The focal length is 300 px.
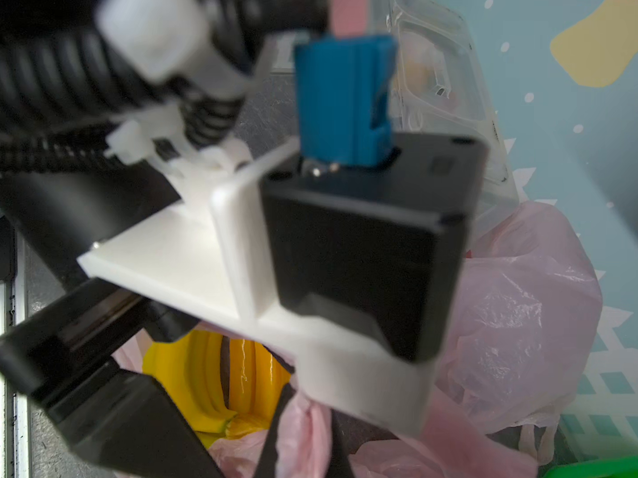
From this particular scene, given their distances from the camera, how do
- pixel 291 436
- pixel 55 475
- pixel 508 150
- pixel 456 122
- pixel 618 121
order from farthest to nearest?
pixel 508 150 → pixel 618 121 → pixel 456 122 → pixel 55 475 → pixel 291 436

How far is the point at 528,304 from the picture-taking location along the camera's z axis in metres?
0.331

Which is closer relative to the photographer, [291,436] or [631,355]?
[291,436]

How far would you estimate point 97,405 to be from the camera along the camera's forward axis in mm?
89

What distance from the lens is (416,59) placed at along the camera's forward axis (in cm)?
46.1

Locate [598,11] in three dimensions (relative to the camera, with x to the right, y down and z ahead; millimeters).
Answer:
(402, -307, 461)

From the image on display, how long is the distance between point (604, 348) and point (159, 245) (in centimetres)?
68.7

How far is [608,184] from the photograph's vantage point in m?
0.483

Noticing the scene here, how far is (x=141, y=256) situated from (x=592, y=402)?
0.736 m

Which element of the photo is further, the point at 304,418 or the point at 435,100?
the point at 435,100

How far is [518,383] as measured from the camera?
0.325 m

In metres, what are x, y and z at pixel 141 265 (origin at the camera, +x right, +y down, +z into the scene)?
(-0.049, 0.007, 0.079)

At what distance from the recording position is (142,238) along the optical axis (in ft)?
0.282

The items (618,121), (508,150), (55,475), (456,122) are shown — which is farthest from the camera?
(508,150)

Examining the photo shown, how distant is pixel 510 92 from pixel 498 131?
206 mm

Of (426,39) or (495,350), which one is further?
(426,39)

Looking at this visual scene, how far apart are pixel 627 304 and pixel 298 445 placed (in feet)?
2.070

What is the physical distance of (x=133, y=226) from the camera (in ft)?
0.295

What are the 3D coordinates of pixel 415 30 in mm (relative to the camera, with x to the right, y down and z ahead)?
(153, -313, 492)

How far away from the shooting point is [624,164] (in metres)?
0.464

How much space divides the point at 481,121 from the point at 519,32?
9.76 inches

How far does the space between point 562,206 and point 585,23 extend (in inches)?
10.09

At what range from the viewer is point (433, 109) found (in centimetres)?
41.3
